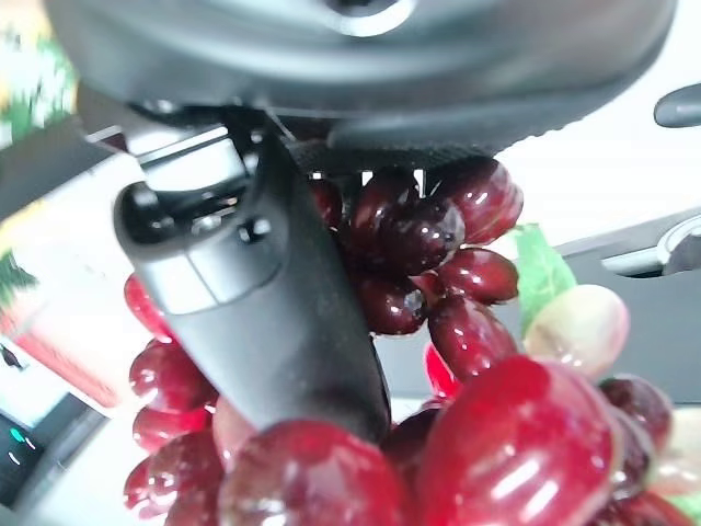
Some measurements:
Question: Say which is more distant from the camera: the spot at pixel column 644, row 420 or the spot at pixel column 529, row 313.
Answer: spot at pixel column 529, row 313

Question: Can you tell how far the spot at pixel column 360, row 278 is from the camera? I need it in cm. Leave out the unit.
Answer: 9.6

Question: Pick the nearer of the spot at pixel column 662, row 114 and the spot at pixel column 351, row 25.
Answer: spot at pixel column 351, row 25

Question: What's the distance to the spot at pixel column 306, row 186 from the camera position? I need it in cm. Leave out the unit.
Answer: 6.8

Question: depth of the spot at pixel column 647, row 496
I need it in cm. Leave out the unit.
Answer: 6.8

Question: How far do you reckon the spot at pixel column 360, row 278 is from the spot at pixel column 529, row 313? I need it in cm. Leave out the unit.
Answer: 6.2

